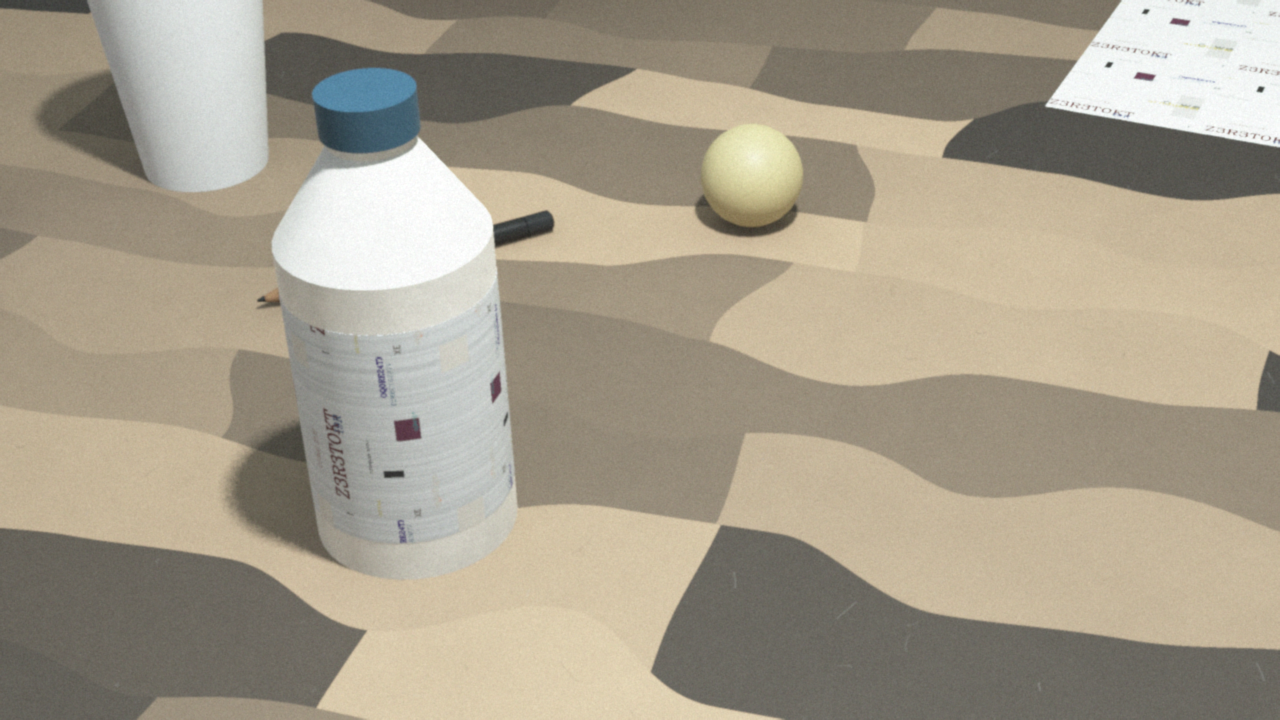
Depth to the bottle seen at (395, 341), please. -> ~0.531 metres
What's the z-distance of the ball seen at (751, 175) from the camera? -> ~0.738 metres
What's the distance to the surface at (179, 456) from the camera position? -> ~0.641 metres
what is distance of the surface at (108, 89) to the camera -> ~0.905 metres
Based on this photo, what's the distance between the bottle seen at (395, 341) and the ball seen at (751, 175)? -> ~0.248 metres
